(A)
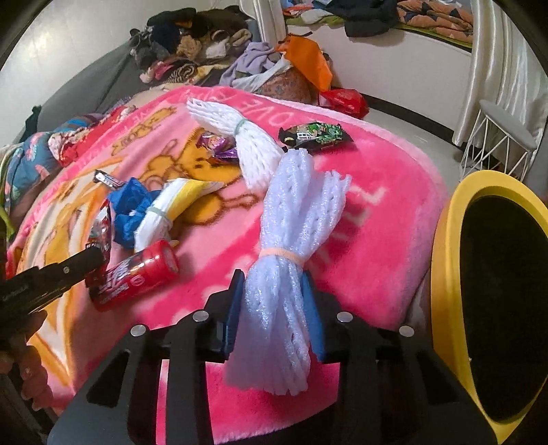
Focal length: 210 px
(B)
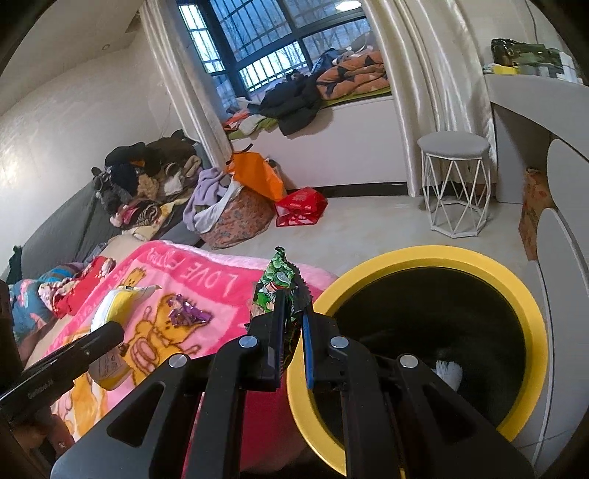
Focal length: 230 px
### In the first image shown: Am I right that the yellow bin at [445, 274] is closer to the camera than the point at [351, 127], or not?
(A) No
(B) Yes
B

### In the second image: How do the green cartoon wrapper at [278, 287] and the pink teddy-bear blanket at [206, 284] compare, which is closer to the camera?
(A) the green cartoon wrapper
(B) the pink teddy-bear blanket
A

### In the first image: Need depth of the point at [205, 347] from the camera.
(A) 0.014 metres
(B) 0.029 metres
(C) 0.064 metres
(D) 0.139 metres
C

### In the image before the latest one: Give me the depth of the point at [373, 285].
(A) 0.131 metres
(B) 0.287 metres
A

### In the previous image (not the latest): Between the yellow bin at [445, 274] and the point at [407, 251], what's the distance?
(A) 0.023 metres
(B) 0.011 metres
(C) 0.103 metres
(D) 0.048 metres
D

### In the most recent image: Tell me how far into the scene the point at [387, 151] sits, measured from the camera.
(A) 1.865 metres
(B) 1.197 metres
B

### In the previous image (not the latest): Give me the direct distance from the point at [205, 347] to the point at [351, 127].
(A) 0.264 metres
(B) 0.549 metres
A

